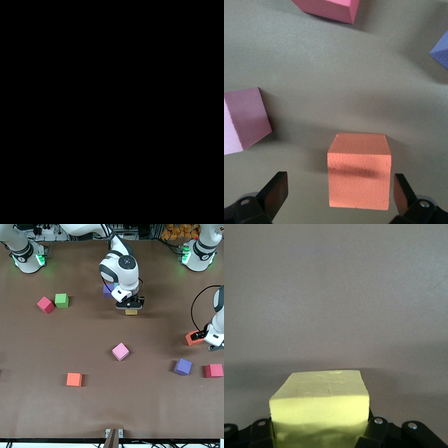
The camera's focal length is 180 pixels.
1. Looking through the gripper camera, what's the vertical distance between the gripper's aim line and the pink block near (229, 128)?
Looks like 48mm up.
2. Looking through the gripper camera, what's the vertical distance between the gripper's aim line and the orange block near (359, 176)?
Looks like 2mm up.
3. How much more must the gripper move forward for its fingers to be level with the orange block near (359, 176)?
7mm in the pointing direction.
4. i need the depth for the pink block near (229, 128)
Maybe 171mm.
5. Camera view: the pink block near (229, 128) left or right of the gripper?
Left, judging by the image.
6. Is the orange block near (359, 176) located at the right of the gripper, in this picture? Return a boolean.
true
